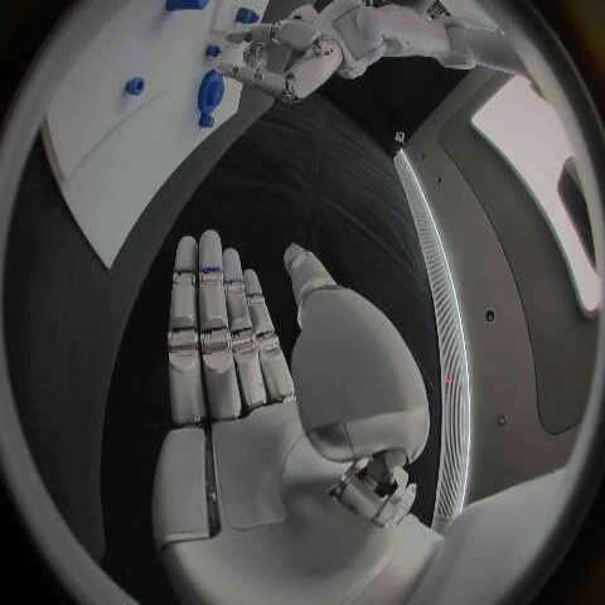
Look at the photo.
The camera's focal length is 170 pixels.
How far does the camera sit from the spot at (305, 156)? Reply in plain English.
Estimated at 1.043 m.
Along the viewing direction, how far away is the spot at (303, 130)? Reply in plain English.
It's about 1.168 m away.
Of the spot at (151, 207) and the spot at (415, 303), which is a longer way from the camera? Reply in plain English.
The more distant is the spot at (415, 303).
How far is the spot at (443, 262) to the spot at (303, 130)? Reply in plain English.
Around 1.600 m.
